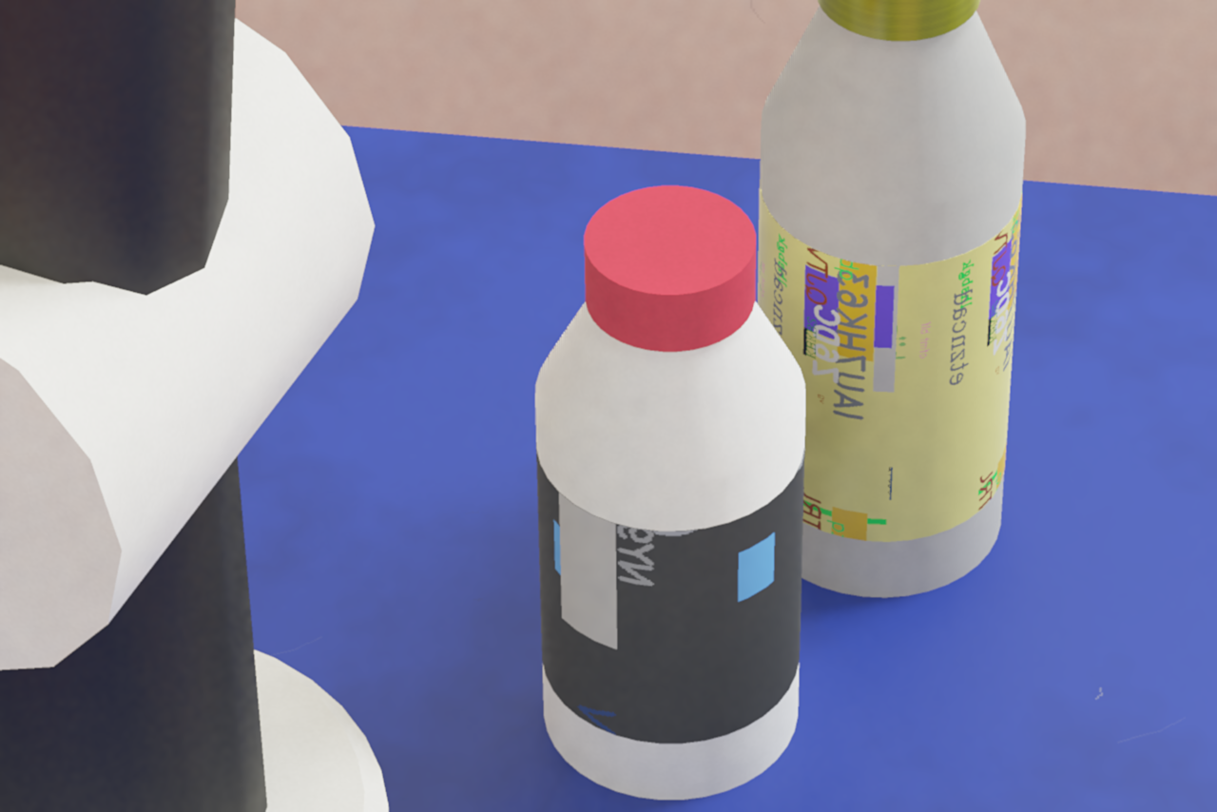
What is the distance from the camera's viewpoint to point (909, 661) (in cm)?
87.9

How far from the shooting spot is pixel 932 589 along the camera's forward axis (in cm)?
89.3

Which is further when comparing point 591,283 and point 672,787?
point 672,787

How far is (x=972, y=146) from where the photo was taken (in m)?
0.828

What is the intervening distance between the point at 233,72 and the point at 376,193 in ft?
0.880

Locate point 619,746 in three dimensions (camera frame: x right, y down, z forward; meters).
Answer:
(0.002, 0.063, 0.845)

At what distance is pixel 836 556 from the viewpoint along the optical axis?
0.887 metres

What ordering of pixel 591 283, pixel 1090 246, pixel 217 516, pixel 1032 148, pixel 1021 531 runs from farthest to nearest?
pixel 1032 148 → pixel 1090 246 → pixel 1021 531 → pixel 591 283 → pixel 217 516

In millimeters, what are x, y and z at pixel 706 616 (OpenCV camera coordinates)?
(18, 38, 821)

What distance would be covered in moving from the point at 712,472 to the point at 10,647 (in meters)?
0.144

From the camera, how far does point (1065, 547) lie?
902mm

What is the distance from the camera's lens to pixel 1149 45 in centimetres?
119.7

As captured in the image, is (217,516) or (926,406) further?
(926,406)

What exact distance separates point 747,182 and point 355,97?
277 mm

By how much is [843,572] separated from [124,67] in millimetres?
271

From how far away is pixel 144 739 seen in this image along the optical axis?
0.753m

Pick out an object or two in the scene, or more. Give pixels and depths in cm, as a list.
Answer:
- bottle [670, 507]: 80.2 cm

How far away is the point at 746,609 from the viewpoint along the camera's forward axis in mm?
825
